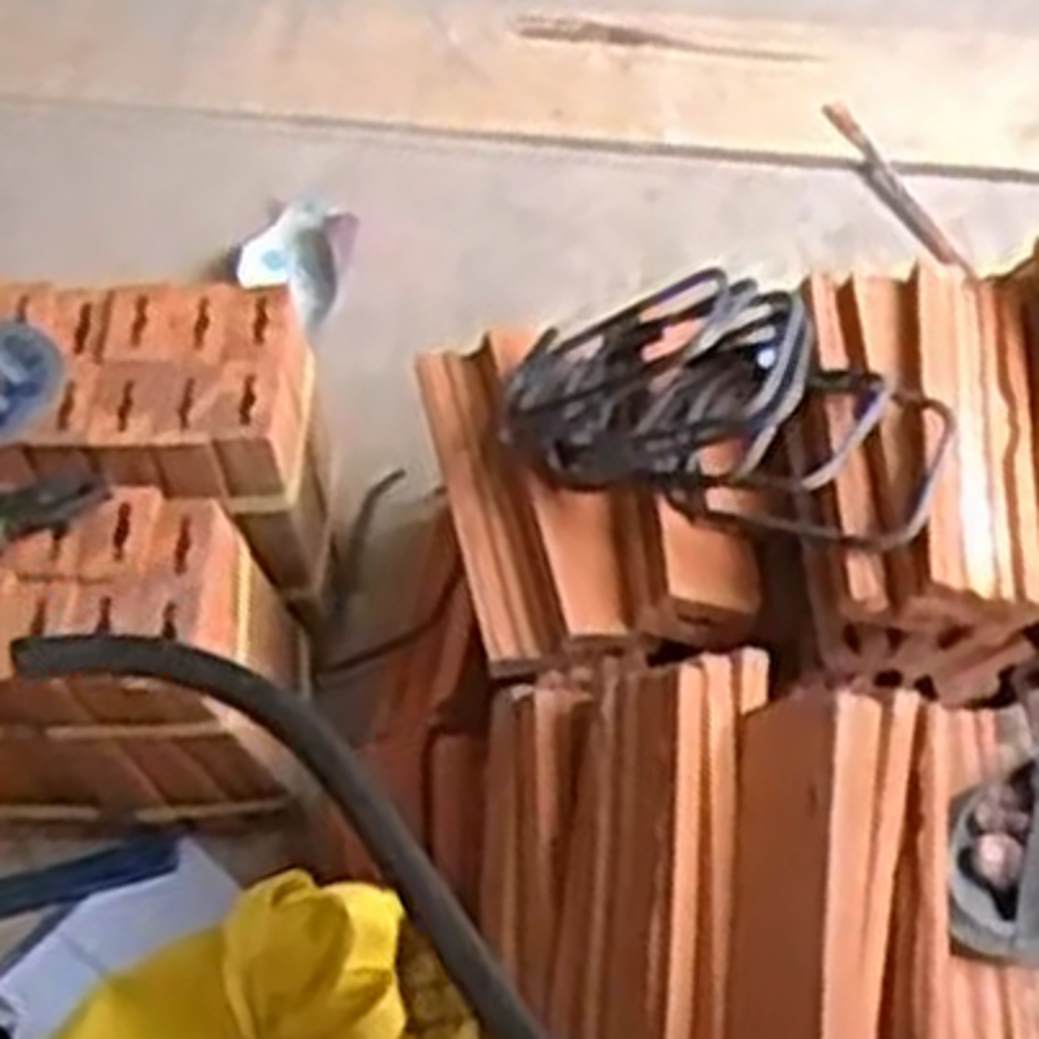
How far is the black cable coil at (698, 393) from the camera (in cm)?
120.0
